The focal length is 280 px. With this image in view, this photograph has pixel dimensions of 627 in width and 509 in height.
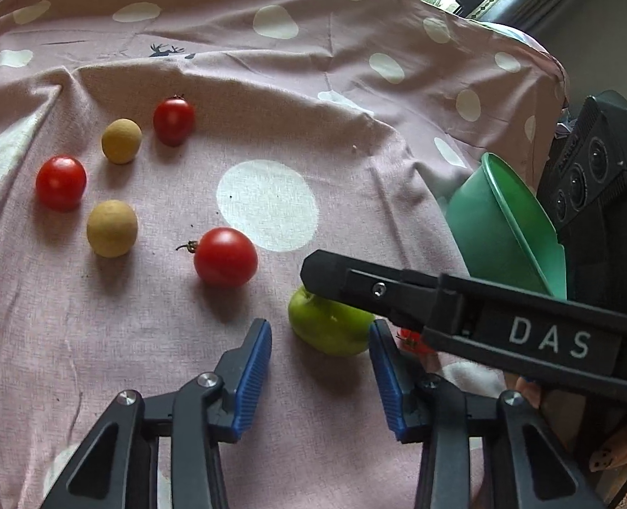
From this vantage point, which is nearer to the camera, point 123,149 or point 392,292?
point 392,292

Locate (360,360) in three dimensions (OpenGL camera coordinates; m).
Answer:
(0.025, -0.057, -0.144)

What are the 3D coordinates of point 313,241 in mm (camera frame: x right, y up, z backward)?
(0, 8, -172)

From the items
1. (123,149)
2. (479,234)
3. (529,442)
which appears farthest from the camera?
(479,234)

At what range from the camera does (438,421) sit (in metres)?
0.06

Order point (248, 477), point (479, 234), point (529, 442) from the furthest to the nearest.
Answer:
point (479, 234) → point (248, 477) → point (529, 442)

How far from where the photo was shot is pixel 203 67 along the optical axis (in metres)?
0.17

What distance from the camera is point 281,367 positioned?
0.12 metres

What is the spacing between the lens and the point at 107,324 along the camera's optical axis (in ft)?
0.31

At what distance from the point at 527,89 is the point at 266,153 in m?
0.62

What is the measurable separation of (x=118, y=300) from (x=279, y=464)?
0.10 meters

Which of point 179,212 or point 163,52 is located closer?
point 179,212

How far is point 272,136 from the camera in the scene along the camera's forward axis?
192mm

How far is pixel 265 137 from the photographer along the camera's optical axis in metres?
0.19

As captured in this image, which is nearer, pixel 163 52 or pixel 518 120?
pixel 163 52

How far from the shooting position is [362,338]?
0.389 ft

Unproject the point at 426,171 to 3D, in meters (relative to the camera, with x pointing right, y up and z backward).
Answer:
(0.101, 0.074, -0.230)

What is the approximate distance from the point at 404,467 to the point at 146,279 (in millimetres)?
164

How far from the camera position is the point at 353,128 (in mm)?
218

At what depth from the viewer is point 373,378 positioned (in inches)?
5.56

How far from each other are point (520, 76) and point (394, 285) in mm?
683

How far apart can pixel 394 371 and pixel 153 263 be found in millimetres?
113

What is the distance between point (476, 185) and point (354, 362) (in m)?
0.18
